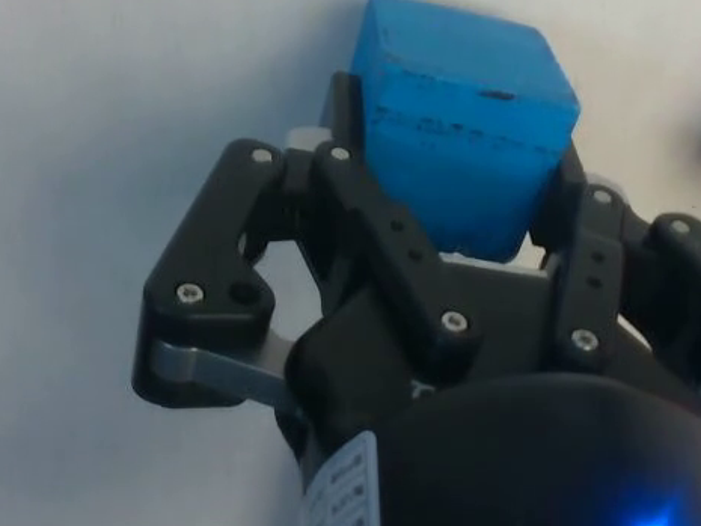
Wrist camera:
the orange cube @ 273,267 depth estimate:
not found
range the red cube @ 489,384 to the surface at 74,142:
not visible
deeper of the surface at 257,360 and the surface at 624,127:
the surface at 624,127
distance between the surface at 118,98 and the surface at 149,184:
0.032 m
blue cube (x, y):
463,139
